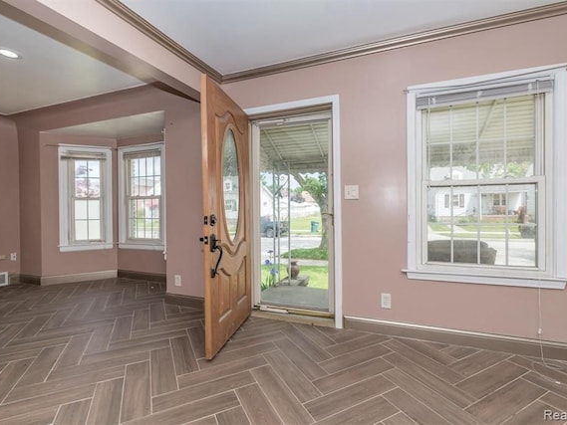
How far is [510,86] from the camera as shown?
2.01 metres

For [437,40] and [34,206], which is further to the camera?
[34,206]

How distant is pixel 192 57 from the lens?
250cm

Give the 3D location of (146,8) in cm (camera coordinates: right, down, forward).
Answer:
(-95, -142, 189)

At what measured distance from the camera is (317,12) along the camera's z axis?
1946 millimetres

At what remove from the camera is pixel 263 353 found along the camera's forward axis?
82.8 inches

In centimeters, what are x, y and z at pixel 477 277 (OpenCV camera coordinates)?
(155, 52, 211)

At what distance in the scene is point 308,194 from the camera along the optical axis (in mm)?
3456

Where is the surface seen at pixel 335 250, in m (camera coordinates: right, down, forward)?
(0.49, 0.35, 2.50)

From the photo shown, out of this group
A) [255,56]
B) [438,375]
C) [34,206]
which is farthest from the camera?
[34,206]

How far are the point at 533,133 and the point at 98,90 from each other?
4415 mm

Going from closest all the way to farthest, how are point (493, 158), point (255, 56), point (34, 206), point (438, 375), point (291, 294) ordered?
point (438, 375)
point (493, 158)
point (255, 56)
point (291, 294)
point (34, 206)

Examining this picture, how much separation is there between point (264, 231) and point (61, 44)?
99.5 inches

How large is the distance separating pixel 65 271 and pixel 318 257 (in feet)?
12.6

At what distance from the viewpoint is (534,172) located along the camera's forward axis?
2.02 meters

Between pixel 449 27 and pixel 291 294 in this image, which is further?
pixel 291 294

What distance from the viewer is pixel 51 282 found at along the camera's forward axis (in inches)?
160

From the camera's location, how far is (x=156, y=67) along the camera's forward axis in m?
2.20

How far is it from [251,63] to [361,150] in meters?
1.37

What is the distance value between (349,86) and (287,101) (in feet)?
1.98

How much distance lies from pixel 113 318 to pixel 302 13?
3.28 meters

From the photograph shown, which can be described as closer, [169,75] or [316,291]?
[169,75]

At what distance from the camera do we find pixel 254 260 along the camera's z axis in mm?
2939
